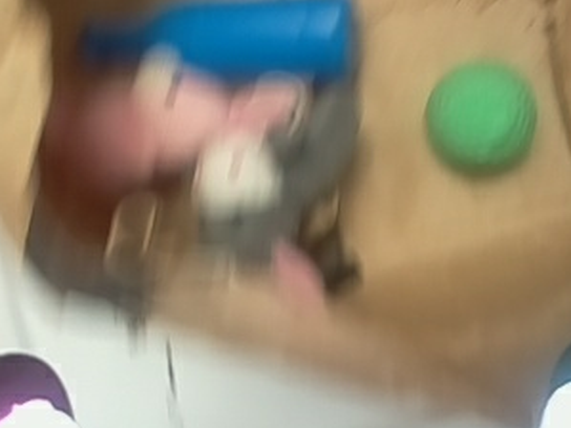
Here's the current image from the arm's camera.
Query: please estimate depth for the surface at (503, 31)
I need it in cm. Leave out the unit.
Result: 25.9
Query: please estimate depth for the surface at (501, 98)
I need it in cm. Leave out the unit.
Result: 24.6
Query: please estimate depth for the surface at (499, 220)
I need it in cm. Leave out the unit.
Result: 25.6
Query: please estimate depth for the surface at (29, 138)
I need it in cm. Leave out the unit.
Result: 15.5
Query: please estimate depth for the surface at (304, 136)
I need it in cm. Leave out the unit.
Result: 22.1
Query: please estimate depth for the surface at (84, 56)
I need it in cm. Leave out the unit.
Result: 25.2
Query: What is the distance between the camera and the surface at (312, 182)? I need it in cm. Leave out the unit.
Result: 22.3
